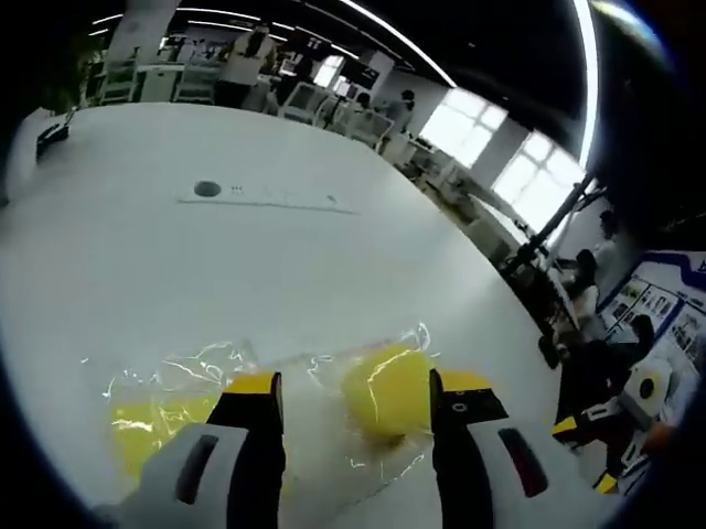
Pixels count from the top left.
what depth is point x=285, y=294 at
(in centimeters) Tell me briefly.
Roughly 21.4 cm from the viewpoint.
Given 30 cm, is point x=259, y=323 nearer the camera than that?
Yes
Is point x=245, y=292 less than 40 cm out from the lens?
Yes
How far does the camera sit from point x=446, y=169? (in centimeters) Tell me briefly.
I'd estimate 439.0 cm.
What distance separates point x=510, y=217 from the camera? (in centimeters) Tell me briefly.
I'd estimate 380.1 cm.
